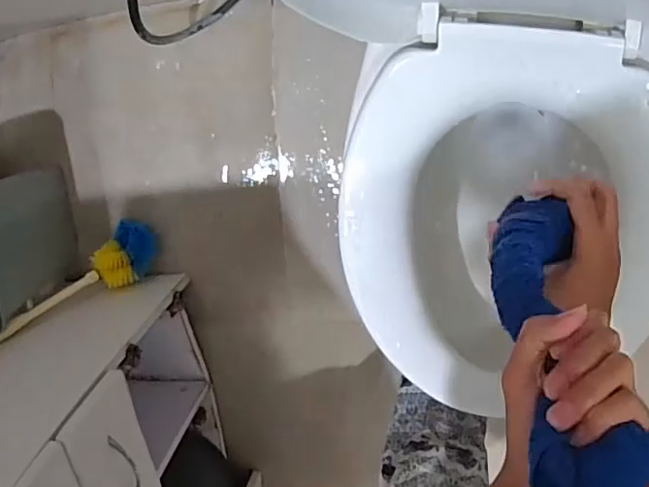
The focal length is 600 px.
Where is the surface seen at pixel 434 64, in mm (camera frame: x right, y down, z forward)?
(93, -163, 518)

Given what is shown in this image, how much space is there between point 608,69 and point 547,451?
0.36 meters

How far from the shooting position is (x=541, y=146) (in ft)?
2.31

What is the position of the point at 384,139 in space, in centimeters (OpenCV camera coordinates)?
(5.4, -9.8, 55.5)

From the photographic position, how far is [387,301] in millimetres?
607

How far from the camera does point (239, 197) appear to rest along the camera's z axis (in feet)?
3.37

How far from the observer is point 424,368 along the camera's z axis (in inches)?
24.46

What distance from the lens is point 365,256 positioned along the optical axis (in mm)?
598

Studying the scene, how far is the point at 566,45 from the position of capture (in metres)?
0.48

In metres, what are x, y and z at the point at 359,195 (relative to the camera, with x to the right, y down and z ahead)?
(0.033, -0.046, 0.579)

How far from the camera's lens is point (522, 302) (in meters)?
0.36

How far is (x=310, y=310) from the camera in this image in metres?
1.07

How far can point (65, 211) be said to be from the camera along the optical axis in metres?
1.09
